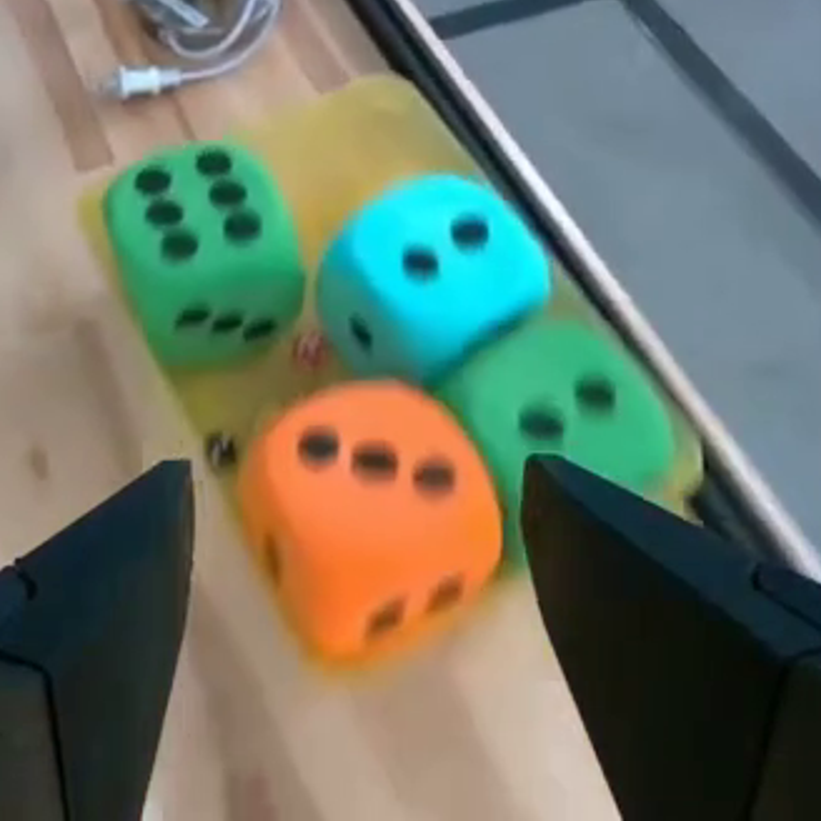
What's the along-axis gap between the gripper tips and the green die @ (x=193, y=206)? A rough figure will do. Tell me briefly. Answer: The green die @ (x=193, y=206): 0.27m.
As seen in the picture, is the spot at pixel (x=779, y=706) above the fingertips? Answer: No.
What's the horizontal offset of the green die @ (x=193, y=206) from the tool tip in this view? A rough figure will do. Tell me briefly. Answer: About 0.06m to the left, I think.
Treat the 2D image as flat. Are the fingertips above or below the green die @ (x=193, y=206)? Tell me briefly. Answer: The fingertips appear below the green die @ (x=193, y=206) in the 2D image.
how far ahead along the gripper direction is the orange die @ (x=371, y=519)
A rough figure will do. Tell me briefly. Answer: Roughly 0.15m ahead of the tips.
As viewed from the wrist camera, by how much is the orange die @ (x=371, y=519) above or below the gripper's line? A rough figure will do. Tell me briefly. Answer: Offset is 0.09m down.
